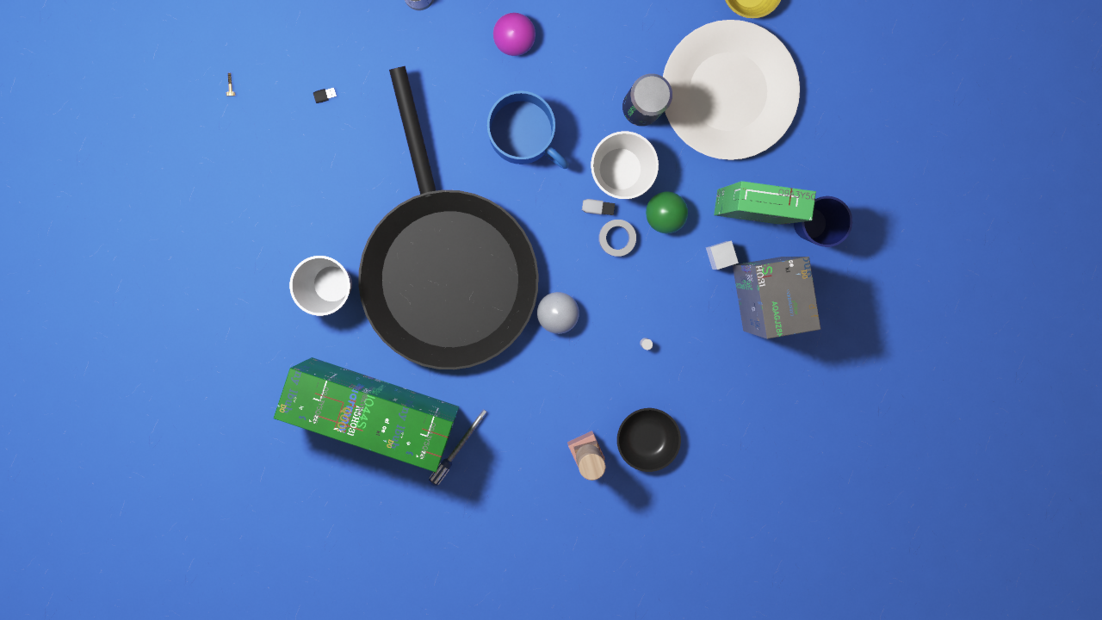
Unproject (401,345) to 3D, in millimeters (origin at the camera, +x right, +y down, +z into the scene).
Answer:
(-201, 48, 1670)

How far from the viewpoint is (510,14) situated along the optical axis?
164.4 centimetres

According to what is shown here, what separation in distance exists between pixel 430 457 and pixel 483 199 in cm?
35.3

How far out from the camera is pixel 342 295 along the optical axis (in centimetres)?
169.3

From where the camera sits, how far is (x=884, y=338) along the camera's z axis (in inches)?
67.68

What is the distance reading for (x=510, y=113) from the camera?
1688 millimetres

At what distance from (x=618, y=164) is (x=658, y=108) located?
0.488 ft

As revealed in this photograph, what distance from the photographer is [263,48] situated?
5.512 feet

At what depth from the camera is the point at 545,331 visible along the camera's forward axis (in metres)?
1.706

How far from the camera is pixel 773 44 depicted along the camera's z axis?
1.679 m

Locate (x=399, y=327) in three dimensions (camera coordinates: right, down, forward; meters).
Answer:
(-0.207, 0.024, 1.692)

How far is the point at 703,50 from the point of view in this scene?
168.7 cm

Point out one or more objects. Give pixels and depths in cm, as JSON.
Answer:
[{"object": "can", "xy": [646, 99], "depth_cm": 156.3}, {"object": "cup", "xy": [624, 164], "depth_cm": 169.5}]

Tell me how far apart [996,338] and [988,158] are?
25.0cm

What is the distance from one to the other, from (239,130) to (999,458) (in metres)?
1.141
